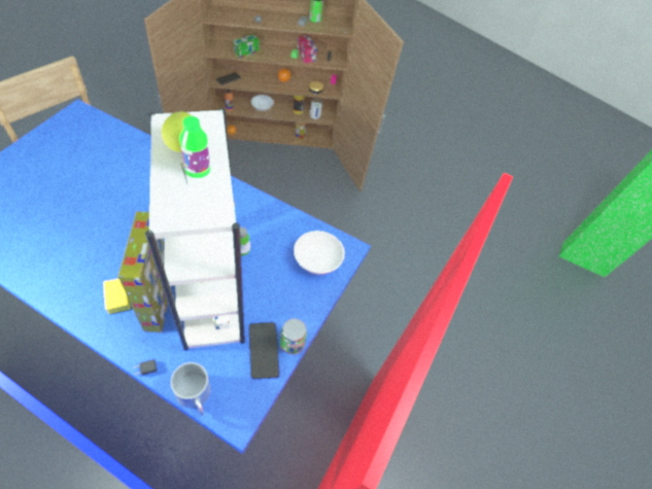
Which of the bowl near (318, 252) and the box near (143, 276) is at the greater distance from the camera?
Answer:
the bowl
Guess how far the spot at pixel (176, 449) is from the lens.
Answer:
189 cm
the sponge near (115, 298) or the bottle near (195, 148) nearer to camera
Answer:
the bottle
From the camera, how far is the spot at pixel (160, 322)?
Answer:
119 cm
